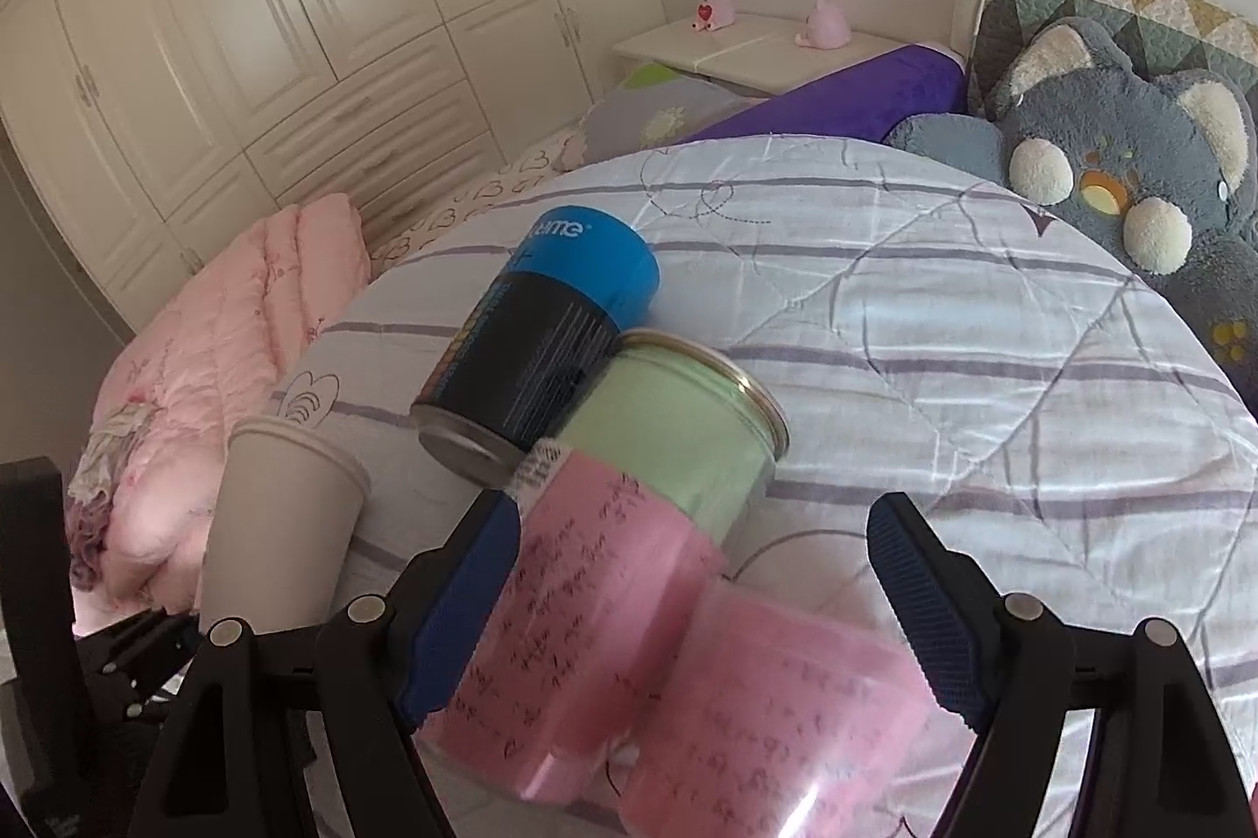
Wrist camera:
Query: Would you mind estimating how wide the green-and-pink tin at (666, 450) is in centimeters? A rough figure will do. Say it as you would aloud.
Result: Six centimetres
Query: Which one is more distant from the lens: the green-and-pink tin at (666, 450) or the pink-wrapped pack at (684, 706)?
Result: The green-and-pink tin
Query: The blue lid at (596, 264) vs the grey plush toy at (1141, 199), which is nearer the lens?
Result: The blue lid
